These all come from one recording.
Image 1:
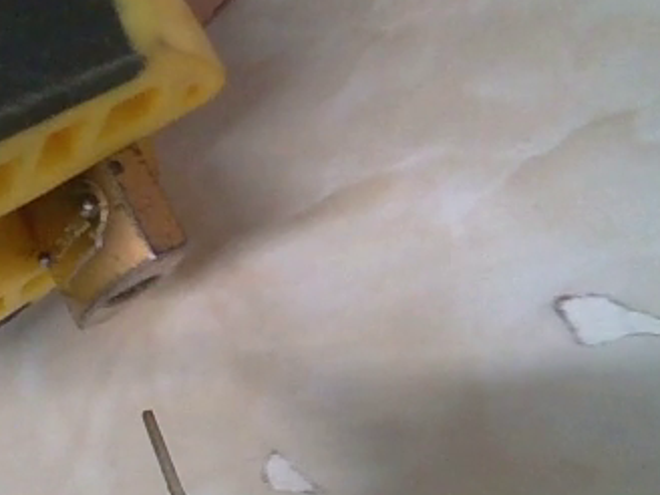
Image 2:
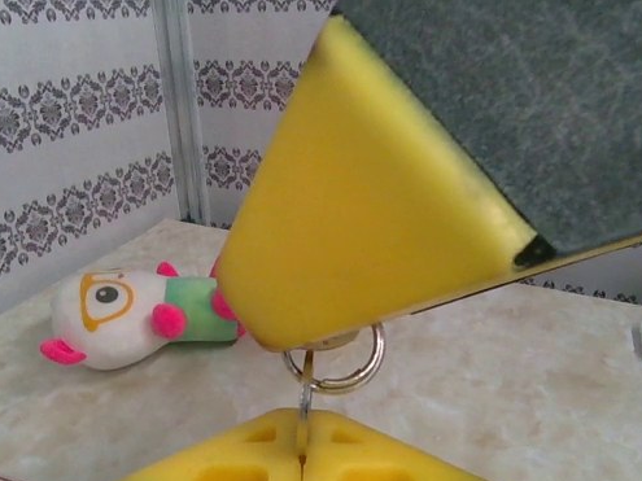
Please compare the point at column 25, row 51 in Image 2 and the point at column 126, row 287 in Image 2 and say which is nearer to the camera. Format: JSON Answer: {"result": "point at column 126, row 287 in Image 2"}
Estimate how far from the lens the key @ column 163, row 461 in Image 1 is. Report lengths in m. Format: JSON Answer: {"result_m": 0.134}
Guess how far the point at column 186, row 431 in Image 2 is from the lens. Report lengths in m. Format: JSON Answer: {"result_m": 0.410}
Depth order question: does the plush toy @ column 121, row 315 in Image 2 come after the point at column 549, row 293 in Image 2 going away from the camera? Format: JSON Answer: {"result": false}
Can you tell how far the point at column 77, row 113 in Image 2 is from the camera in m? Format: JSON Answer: {"result_m": 0.648}
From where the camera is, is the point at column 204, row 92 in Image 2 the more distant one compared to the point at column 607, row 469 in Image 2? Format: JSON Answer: {"result": true}
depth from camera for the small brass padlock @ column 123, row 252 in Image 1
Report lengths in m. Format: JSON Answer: {"result_m": 0.116}
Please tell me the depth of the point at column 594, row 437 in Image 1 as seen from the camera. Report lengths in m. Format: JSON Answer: {"result_m": 0.105}
